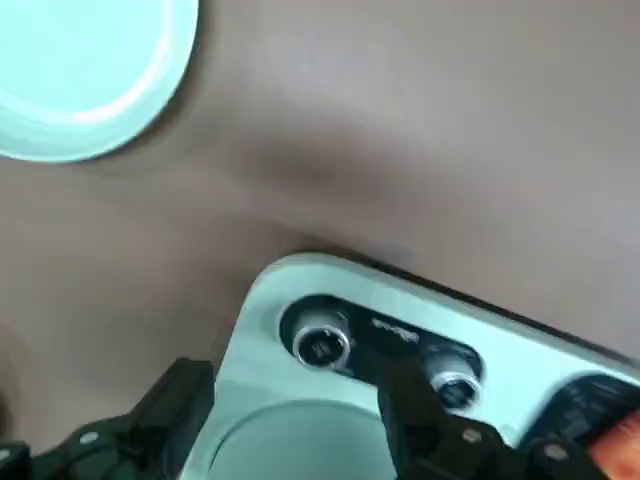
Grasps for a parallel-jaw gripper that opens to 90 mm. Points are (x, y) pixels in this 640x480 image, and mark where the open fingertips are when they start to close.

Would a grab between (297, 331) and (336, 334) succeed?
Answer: No

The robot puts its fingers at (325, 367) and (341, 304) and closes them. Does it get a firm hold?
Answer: Yes

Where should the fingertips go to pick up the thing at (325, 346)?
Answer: [[266, 329], [367, 335]]

